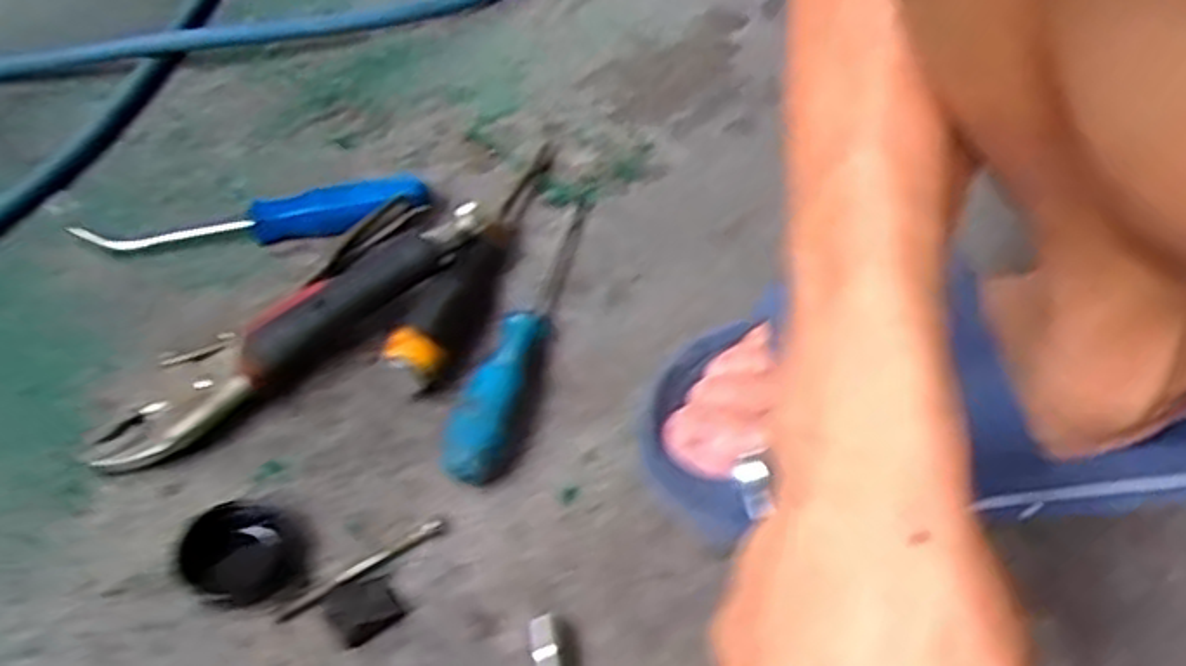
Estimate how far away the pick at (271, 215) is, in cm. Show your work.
Edge pixels: (96, 246), (433, 194)
Actual span parallel to the image plane: about 19.3 cm
Apparent span = sqrt((433 - 96)^2 + (246 - 194)^2) = 341 px
Focal length: about 1010 px
Depth = focal length * actual span / apparent span = 1010 * 19.3 / 341 = 57.2 cm
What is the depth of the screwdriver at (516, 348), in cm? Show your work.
Edge pixels: (575, 205), (486, 484)
Actual span parallel to the image plane: about 14.7 cm
Apparent span = sqrt((575 - 486)^2 + (484 - 205)^2) = 293 px
Depth = focal length * actual span / apparent span = 1010 * 14.7 / 293 = 50.7 cm
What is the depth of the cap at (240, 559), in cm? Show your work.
Edge pixels: (176, 552), (305, 552)
Actual span parallel to the image plane: about 5.5 cm
Apparent span = 305 - 176 = 129 px
Depth = focal length * actual span / apparent span = 1010 * 5.5 / 129 = 43.1 cm
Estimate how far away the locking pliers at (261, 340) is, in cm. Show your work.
Edge pixels: (92, 469), (467, 203)
Actual span parallel to the image plane: about 23.0 cm
Apparent span = sqrt((467 - 92)^2 + (469 - 203)^2) = 460 px
Depth = focal length * actual span / apparent span = 1010 * 23.0 / 460 = 50.5 cm
